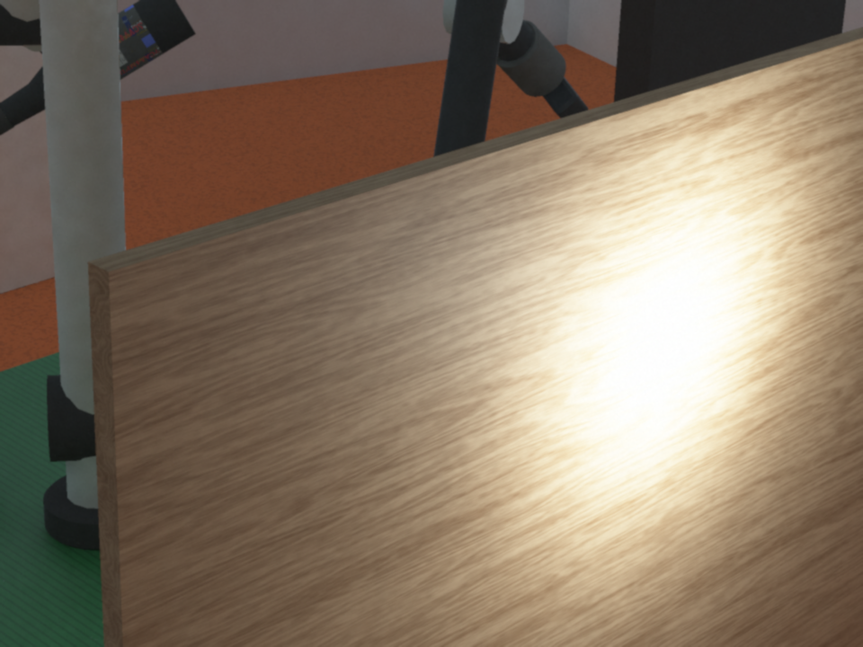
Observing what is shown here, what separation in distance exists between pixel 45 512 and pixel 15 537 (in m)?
0.038

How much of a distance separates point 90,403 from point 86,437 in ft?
0.108

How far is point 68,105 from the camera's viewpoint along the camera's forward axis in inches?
64.79

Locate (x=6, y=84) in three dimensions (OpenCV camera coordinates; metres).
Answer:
(-0.880, -0.494, 4.050)

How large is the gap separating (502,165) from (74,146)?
485 mm

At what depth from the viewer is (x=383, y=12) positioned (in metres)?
5.777

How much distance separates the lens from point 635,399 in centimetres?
154.5

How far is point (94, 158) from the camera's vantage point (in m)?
1.676

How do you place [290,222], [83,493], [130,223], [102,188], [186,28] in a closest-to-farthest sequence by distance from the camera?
[290,222] → [102,188] → [83,493] → [186,28] → [130,223]

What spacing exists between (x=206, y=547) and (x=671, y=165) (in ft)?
1.578

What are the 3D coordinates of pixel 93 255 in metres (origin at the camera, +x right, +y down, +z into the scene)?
(-0.299, -0.060, 1.729)

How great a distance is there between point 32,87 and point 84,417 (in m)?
0.409

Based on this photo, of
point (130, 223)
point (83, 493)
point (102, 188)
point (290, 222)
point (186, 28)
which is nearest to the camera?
point (290, 222)

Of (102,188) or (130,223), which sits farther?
(130,223)

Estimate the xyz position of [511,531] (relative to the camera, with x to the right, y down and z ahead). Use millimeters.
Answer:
(61, 158, 1480)

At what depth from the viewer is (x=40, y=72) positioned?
2.040 m

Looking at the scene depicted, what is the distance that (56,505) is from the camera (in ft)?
6.143

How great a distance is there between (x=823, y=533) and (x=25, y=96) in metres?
0.926

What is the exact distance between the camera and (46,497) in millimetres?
1888

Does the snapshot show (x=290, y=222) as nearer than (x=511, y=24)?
Yes

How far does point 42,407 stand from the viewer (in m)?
2.138

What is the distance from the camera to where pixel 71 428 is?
182.2 cm
